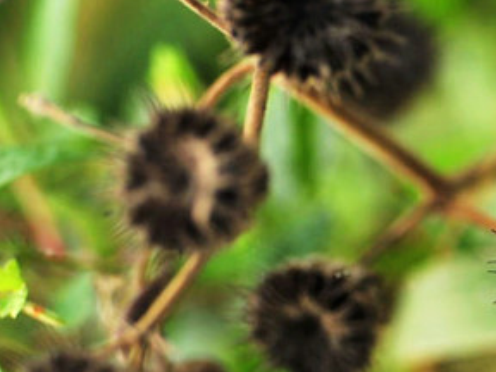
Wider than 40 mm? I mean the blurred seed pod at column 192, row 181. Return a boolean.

false

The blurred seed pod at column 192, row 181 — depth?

about 212 mm

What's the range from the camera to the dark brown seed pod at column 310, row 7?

about 241 mm

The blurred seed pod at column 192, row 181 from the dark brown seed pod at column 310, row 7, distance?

about 39 mm

